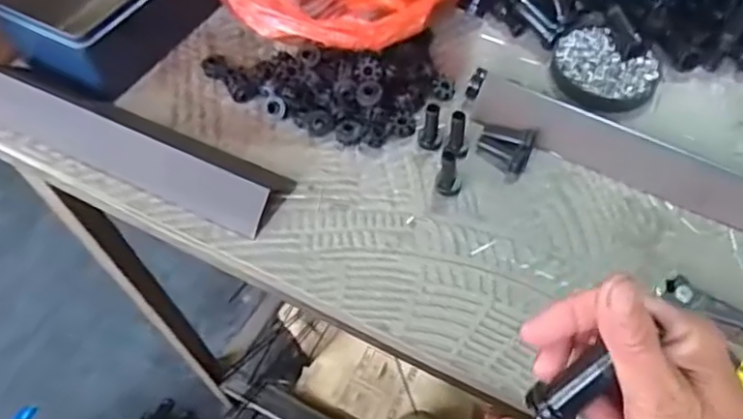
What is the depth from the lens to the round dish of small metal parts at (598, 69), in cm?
50.7
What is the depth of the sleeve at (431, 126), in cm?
44.2
